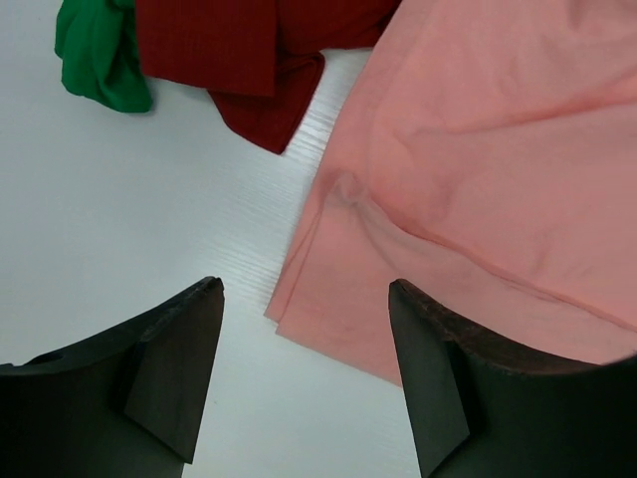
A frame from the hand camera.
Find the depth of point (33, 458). approx. 2.2 inches
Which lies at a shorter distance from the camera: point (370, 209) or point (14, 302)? point (370, 209)
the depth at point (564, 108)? approx. 9.3 inches
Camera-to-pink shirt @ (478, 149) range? approx. 9.6 inches
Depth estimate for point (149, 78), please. approx. 10.4 inches
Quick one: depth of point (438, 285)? approx. 10.0 inches
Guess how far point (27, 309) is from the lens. approx. 12.0 inches
